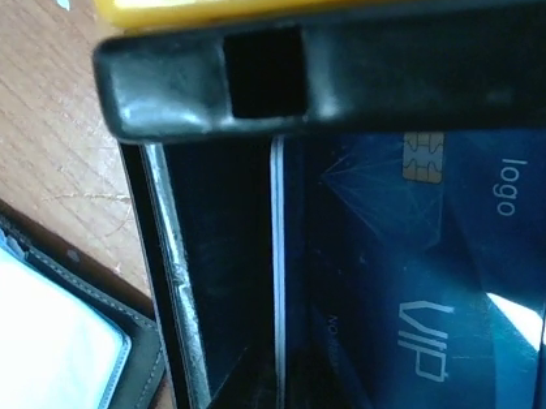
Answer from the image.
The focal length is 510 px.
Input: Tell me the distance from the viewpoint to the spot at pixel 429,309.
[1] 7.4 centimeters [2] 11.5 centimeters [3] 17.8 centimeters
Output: 2
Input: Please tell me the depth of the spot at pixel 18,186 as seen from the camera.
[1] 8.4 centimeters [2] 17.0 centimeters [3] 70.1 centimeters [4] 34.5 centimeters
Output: 2
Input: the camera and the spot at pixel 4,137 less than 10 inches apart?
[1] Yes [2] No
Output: 1
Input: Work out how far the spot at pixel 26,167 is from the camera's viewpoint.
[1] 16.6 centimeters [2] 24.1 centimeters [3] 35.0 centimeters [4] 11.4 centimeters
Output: 1
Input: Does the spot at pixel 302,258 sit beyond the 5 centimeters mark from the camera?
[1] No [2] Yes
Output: 2
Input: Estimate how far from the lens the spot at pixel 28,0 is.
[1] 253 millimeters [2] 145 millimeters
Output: 2
